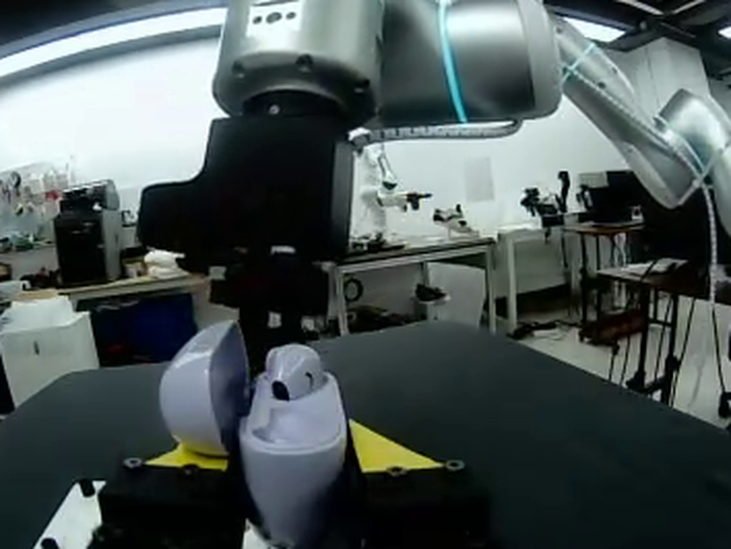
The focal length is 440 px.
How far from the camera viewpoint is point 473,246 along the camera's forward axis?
2.471 metres

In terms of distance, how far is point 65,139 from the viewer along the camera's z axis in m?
2.597

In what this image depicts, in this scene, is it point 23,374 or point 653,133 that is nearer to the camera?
point 653,133

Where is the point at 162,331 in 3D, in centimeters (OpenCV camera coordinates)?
(-129.5, 37.6, 257.0)

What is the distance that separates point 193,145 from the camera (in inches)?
111.89

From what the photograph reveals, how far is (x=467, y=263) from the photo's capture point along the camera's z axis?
2.887m

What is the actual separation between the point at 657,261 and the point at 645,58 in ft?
13.460

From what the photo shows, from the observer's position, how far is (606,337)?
2.547m

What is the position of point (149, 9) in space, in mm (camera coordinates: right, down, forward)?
(-1374, -1783, 2246)

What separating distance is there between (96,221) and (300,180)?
261.5 cm

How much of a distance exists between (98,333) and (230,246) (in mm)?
2760

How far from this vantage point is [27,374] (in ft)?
5.420

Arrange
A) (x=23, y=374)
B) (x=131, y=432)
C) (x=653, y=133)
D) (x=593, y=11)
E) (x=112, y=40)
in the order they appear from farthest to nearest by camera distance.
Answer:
(x=593, y=11), (x=112, y=40), (x=23, y=374), (x=653, y=133), (x=131, y=432)

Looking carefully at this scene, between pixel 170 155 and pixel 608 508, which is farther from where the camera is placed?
pixel 170 155

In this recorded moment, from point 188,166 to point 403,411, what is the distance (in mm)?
2887

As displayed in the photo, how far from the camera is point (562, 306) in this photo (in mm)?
3581

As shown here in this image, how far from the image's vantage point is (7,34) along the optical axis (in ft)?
6.929
